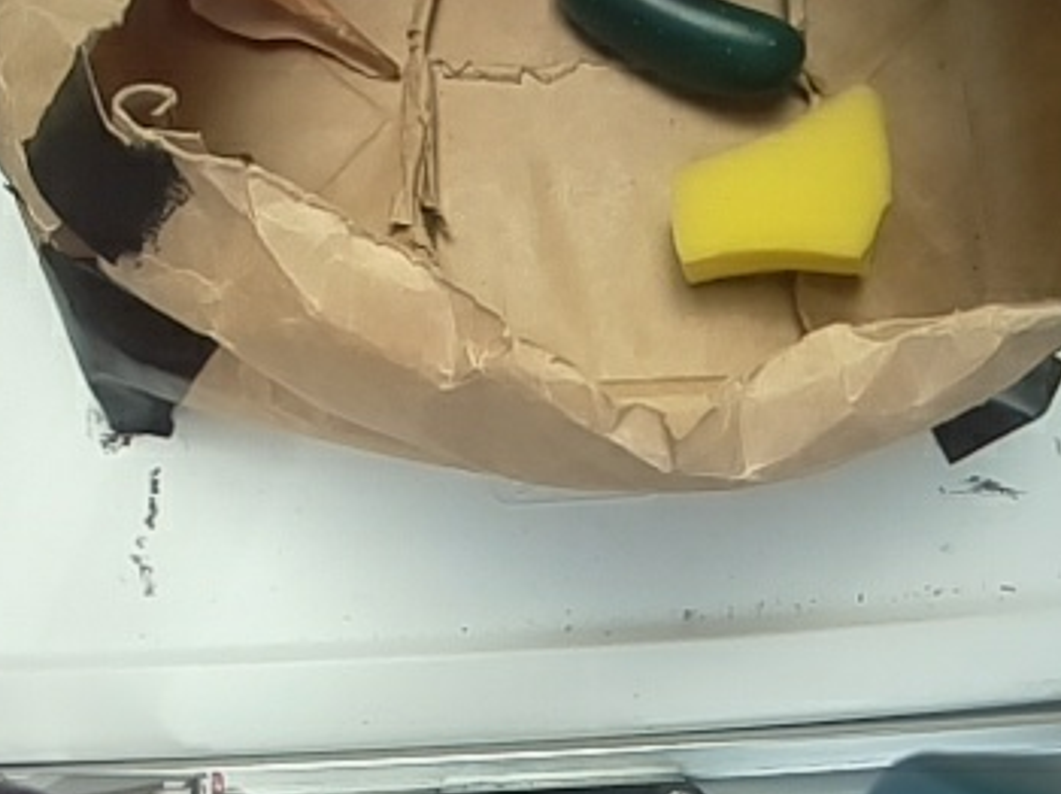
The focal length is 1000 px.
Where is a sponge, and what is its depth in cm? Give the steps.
Pixel: (795, 201)
Opposite edges: (674, 190), (889, 178)
Span in pixels = sqrt((889 - 674)^2 + (190 - 178)^2) = 215 px
True span: about 5.1 cm
Distance from the camera = focal length * true span / span in pixels = 1000 * 5.1 / 215 = 23.7 cm
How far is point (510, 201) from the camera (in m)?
0.281
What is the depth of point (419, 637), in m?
0.277
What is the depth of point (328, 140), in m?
0.283
